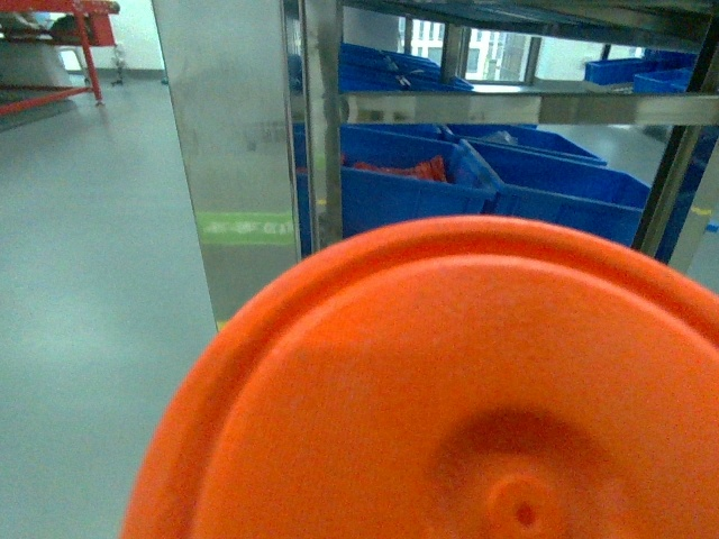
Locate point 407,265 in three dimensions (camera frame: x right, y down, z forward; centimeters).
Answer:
(0.7, -0.2, 8.3)

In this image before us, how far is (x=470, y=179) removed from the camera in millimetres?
959

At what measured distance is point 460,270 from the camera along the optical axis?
0.08 meters

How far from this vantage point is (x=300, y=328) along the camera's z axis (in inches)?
3.09

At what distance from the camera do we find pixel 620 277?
0.08 meters

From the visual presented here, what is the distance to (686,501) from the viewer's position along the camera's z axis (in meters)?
0.07

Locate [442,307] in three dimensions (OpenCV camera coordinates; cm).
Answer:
(1.3, 0.5, 7.8)

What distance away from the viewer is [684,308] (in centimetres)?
7.9

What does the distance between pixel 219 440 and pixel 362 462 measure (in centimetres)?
2.4

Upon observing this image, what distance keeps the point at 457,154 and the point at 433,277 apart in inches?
41.74

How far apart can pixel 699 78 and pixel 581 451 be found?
856 mm

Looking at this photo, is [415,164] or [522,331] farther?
[415,164]

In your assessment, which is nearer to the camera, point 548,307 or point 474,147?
point 548,307

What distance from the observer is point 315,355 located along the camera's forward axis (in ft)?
0.25

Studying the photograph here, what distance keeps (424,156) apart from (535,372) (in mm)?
1103

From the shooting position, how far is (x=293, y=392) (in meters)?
0.07

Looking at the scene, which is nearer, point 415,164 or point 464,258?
point 464,258

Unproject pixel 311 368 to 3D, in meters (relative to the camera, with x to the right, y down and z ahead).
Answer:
(-0.009, 0.015, 0.076)

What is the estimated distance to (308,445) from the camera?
73 millimetres

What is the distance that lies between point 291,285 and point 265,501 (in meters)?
0.04
